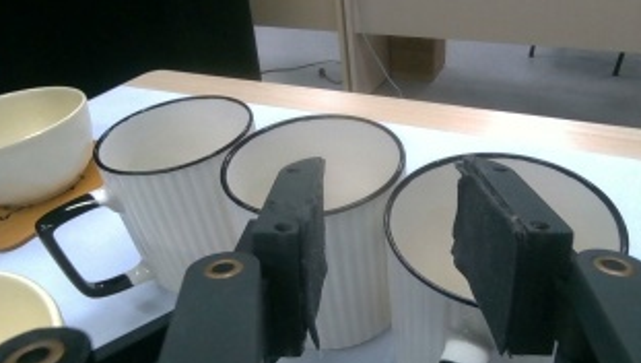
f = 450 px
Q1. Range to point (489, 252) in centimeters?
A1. 8.2

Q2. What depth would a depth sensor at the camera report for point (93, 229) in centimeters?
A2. 35.1

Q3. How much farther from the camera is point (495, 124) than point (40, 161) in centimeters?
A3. 9.0

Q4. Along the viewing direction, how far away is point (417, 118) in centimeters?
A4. 47.1

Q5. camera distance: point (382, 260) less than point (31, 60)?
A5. yes

